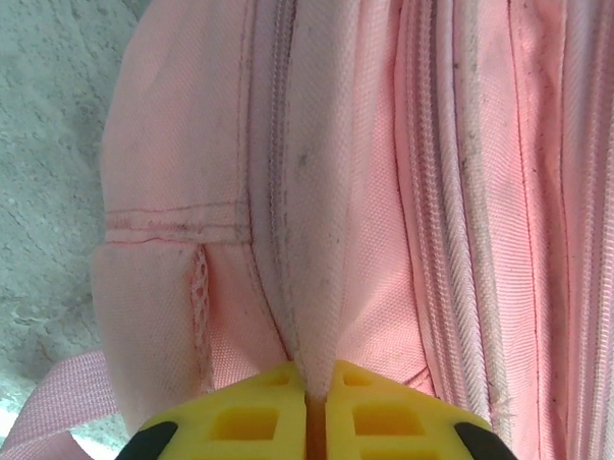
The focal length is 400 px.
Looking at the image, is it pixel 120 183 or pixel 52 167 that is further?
pixel 52 167

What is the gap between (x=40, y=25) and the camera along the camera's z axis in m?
0.156

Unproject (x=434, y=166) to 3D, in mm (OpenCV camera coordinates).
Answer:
(28, -14, 87)

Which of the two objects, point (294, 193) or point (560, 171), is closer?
point (294, 193)

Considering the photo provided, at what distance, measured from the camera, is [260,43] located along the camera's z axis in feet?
0.266

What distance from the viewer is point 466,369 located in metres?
0.097

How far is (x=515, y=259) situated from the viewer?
100 millimetres

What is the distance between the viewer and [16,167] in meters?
0.157

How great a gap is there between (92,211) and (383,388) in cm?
15.2

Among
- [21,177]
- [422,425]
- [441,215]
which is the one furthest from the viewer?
[21,177]

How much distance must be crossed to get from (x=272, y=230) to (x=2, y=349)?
0.491ft

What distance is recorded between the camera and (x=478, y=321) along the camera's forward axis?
0.312 ft

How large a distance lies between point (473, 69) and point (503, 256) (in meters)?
0.044

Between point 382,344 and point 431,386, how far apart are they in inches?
0.80

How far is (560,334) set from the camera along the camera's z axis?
0.113m

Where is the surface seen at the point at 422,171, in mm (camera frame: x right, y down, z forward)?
(25, -13, 88)

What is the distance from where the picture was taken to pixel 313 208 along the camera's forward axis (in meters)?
0.074
